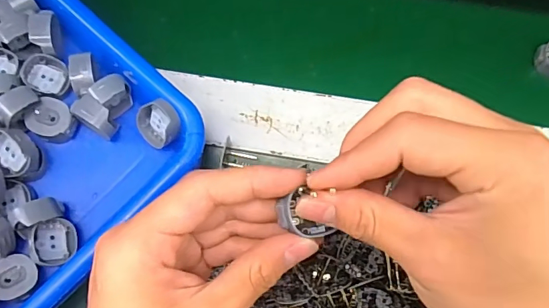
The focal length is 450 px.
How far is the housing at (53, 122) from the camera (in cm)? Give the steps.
Endpoints: (24, 122), (76, 122)
Physical span ~ 3.3 cm
Span in pixels = 76 - 24 = 52 px
Distance from the camera = focal length * physical span / span in pixels = 450 * 3.3 / 52 = 28.6 cm
